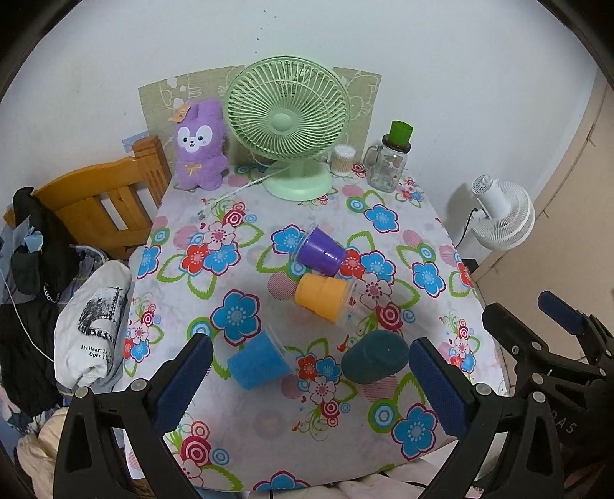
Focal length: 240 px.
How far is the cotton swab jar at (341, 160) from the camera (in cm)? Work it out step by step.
Actual size ≈ 6.2 cm
Endpoints: (329, 158), (353, 163)
Apparent size = √((353 − 329)² + (163 − 158)²) = 25 px
Distance = focal length × actual size ÷ apparent size = 240 × 6.2 ÷ 25 = 59.5 cm
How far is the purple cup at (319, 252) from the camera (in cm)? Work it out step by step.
Actual size ≈ 7.4 cm
Endpoints: (303, 241), (340, 267)
Apparent size = √((340 − 303)² + (267 − 241)²) = 45 px
Distance = focal length × actual size ÷ apparent size = 240 × 7.4 ÷ 45 = 39.5 cm
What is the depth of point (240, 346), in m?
0.343
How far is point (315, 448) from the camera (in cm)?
26.5
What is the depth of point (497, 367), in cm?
33.7
